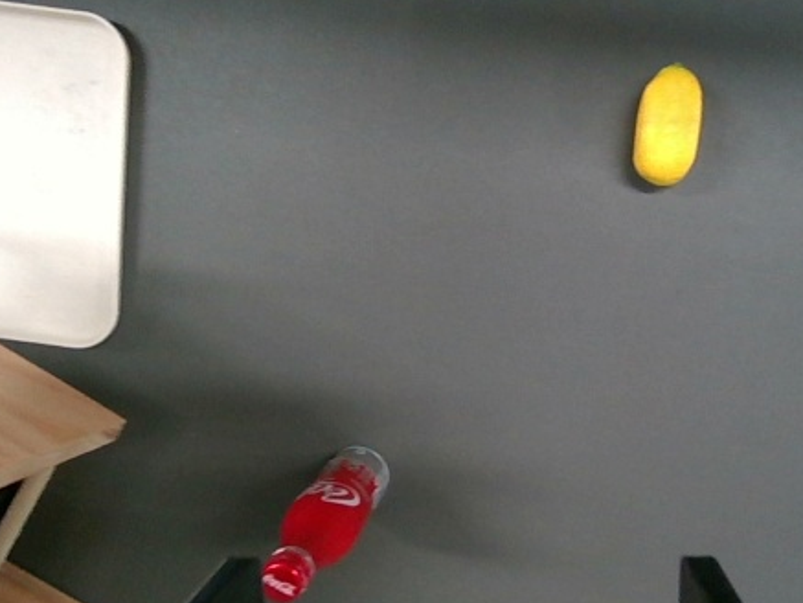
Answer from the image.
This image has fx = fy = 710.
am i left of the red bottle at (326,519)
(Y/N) N
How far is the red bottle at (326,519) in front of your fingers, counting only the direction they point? 31.0 centimetres
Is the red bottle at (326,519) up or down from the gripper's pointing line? down
